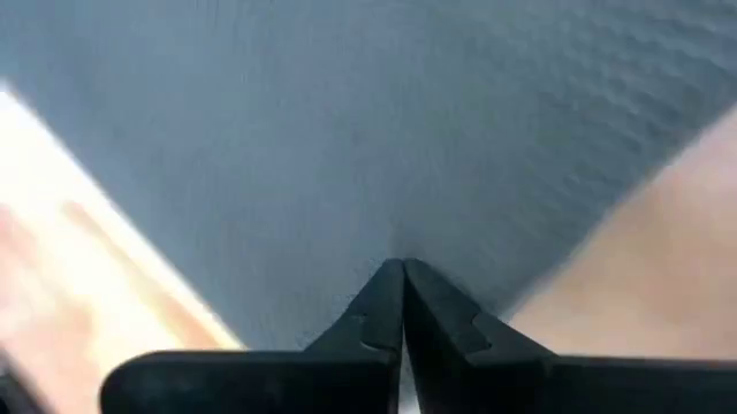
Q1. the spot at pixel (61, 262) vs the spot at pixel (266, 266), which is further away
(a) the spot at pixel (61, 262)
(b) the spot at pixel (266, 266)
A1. (a) the spot at pixel (61, 262)

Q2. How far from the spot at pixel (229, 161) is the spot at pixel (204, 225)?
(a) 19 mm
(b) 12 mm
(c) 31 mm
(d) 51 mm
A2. (c) 31 mm

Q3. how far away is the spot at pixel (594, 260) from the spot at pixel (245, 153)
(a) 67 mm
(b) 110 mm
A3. (b) 110 mm

